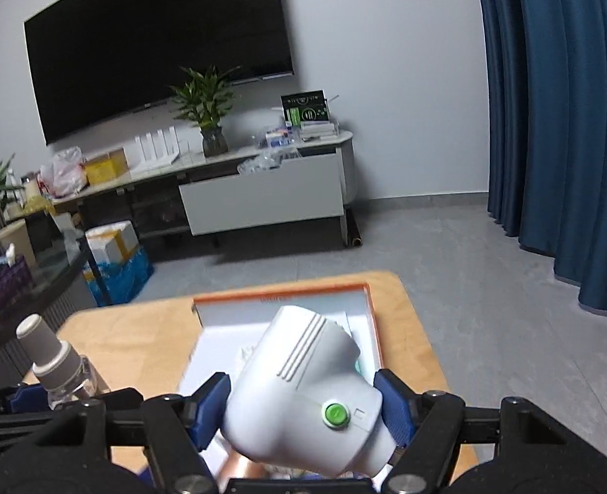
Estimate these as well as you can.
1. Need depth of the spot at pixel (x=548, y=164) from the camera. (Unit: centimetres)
About 110.6 centimetres.
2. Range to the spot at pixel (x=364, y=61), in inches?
59.2 inches, roughly.
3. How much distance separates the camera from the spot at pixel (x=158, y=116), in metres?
That's 1.626 metres.
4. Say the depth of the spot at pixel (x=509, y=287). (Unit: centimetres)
Its depth is about 110.0 centimetres.
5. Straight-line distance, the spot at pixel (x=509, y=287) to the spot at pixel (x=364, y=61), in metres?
Roughly 1.136 metres.
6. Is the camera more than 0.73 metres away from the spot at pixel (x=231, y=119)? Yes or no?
yes
